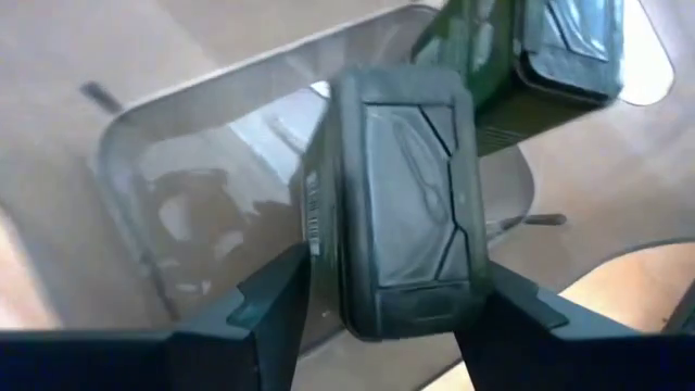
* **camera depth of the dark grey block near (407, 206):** 0.07 metres
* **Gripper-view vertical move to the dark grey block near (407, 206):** up
